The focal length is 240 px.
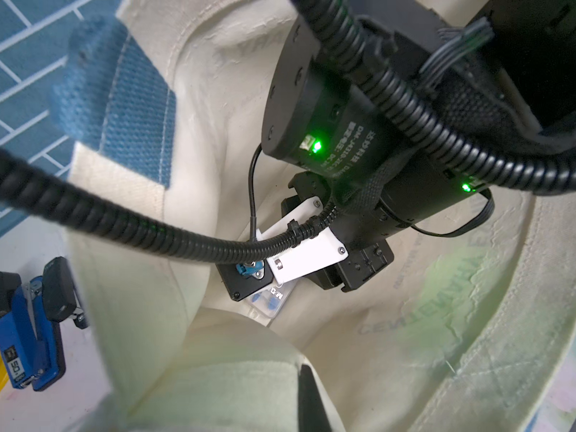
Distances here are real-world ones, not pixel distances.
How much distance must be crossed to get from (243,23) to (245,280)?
138mm

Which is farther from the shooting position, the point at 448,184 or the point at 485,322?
the point at 485,322

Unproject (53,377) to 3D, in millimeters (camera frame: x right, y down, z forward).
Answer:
(-288, 186, 295)

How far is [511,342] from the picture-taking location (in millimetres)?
127

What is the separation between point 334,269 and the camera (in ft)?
0.603

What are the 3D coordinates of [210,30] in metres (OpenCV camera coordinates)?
(-0.037, -0.082, 0.123)

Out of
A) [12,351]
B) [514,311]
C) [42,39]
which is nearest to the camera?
[514,311]

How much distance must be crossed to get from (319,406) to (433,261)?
0.515 ft

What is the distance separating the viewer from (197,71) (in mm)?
125

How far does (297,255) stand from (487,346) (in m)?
0.121

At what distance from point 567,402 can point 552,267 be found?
0.195 m

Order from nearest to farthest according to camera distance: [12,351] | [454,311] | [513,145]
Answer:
[513,145]
[454,311]
[12,351]

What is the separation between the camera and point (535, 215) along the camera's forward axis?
140mm

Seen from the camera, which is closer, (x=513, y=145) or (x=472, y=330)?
(x=513, y=145)

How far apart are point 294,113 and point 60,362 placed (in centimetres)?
41.9

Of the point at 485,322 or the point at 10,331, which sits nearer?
the point at 485,322

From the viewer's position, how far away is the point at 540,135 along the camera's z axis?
67mm

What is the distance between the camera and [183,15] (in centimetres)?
10.6

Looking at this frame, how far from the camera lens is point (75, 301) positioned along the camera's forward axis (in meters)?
0.311

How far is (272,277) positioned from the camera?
16.6 centimetres

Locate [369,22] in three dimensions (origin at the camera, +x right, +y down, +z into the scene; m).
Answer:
(0.022, -0.048, 0.067)

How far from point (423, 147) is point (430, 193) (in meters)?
0.034

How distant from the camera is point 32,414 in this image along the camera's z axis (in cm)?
28.6
